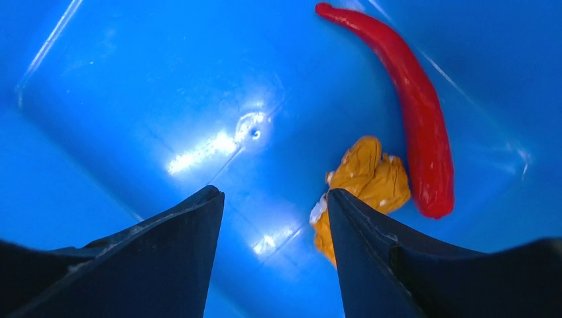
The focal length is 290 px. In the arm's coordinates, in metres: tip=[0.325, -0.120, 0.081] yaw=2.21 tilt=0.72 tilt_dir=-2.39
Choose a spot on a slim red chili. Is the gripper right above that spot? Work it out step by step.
Slim red chili: pixel (411, 99)
Spot straight below the gripper: (283, 168)
Gap right in the image ≈ 0.081 m
Gap up in the image ≈ 0.050 m
Image right, in the arm's axes = (cos(yaw), sin(yaw)) = (cos(2.21), sin(2.21)) = (-0.597, 0.803)
Image up, in the arm's axes = (-sin(yaw), cos(yaw)) = (-0.803, -0.597)
Move = gap right * image right + gap up * image up = 0.081 * (-0.597, 0.803) + 0.050 * (-0.803, -0.597) = (-0.089, 0.035) m
Goal = tip + move = (0.325, -0.120) + (-0.089, 0.035) = (0.236, -0.085) m
Distance to move = sqrt((-0.089)^2 + 0.035^2) = 0.096 m
Lined up (within 0.02 m)? 0.096 >= 0.02, so no
